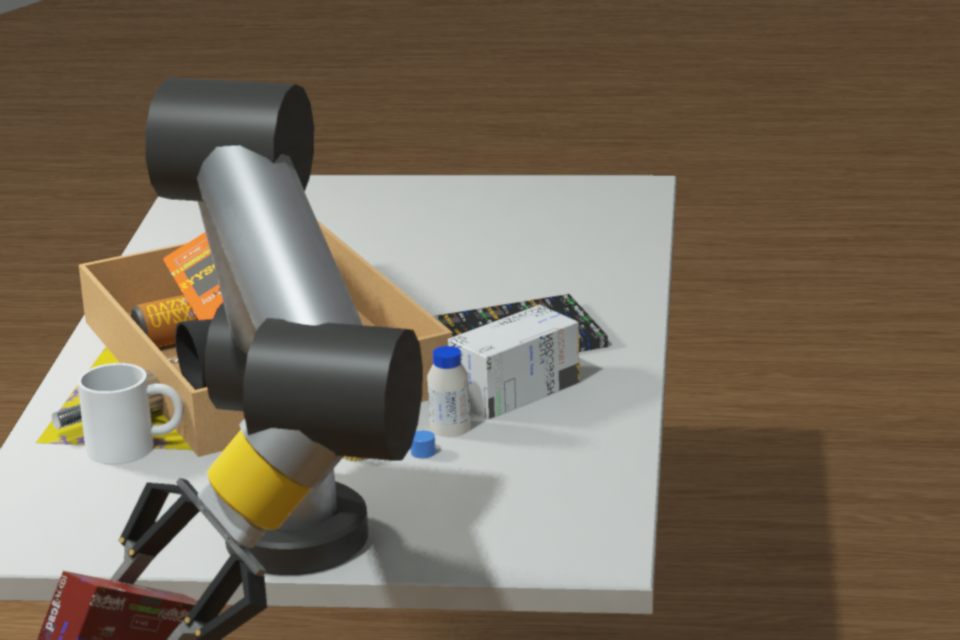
the mug seen at (121, 412) width	0.1 meters.
required jaw opening for the box seen at (519, 359)	0.1 meters.
camera-to-cylinder seen at (423, 445) distance	2.4 meters.
the box seen at (519, 359) ↔ the mug seen at (121, 412) distance	0.4 meters.
